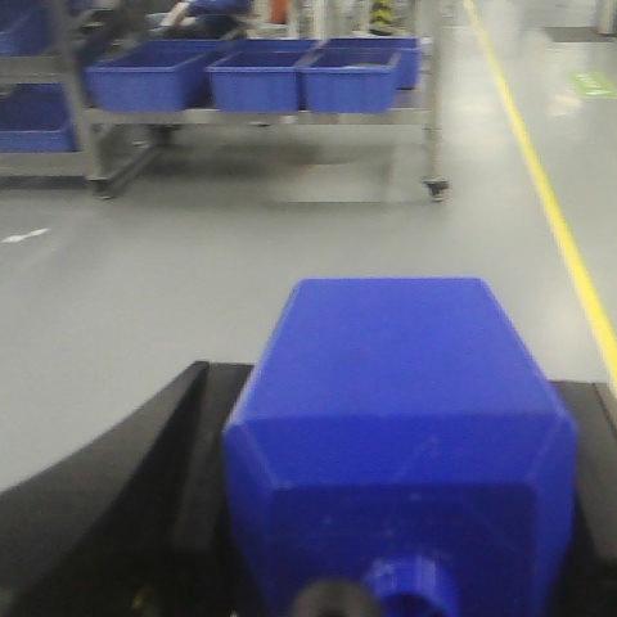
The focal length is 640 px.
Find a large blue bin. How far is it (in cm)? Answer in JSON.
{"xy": [399, 437], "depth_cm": 7.7}
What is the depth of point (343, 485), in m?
0.07
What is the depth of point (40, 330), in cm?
188.7
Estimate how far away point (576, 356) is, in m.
1.70
